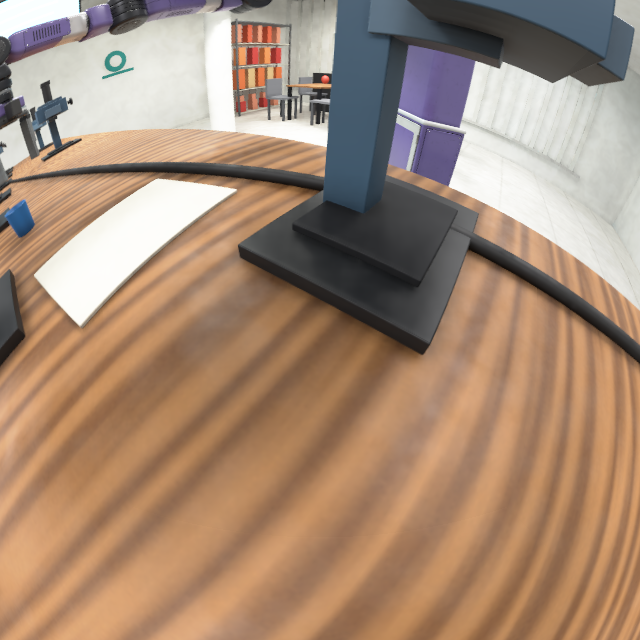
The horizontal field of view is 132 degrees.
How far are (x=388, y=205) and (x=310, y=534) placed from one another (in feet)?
1.079

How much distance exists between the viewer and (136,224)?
0.306 meters

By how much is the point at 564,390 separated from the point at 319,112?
17.113ft

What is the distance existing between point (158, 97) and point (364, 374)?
6445mm

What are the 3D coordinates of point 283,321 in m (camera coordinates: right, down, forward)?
(-0.030, 0.001, 0.226)

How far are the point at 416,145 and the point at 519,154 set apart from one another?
239.30 inches

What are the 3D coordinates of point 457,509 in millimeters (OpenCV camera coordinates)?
(91, 125, 137)

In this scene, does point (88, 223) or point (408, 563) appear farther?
point (88, 223)

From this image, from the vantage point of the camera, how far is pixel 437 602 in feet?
0.316

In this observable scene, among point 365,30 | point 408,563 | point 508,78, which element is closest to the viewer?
point 408,563

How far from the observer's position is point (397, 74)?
0.591 feet

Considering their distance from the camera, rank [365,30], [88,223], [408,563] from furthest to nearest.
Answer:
[88,223] > [365,30] > [408,563]

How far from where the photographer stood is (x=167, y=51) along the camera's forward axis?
2.943m

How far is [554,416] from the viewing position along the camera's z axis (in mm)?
175

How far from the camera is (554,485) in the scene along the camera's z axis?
13.7 cm

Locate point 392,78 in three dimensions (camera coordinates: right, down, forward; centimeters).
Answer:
(6.6, -22.0, 17.8)

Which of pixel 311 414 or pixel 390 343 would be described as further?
pixel 390 343

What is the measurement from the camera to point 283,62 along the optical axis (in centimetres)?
529.1

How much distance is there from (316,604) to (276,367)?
0.167 meters

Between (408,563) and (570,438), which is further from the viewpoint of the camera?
(570,438)

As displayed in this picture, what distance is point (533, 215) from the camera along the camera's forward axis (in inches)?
101.03

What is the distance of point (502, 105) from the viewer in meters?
3.621

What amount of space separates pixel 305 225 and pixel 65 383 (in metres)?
0.279
